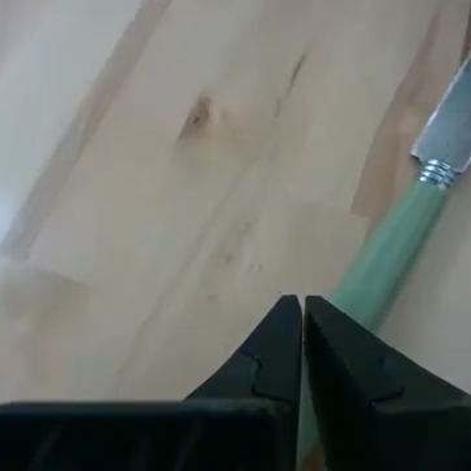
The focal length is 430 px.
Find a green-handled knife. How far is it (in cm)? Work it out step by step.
Location: (465, 117)
Endpoints: (419, 138), (467, 166)
Apparent size = sqrt((467 - 419)**2 + (166 - 138)**2) = 56 px
Physical size ~ 1.7 cm
Depth = focal length * physical size / apparent size = 430 * 1.7 / 56 = 13.1 cm
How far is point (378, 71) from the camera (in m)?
0.147
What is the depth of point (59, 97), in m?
0.164
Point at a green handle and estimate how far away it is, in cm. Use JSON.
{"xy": [363, 295], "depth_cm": 11.7}
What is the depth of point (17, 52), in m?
0.176
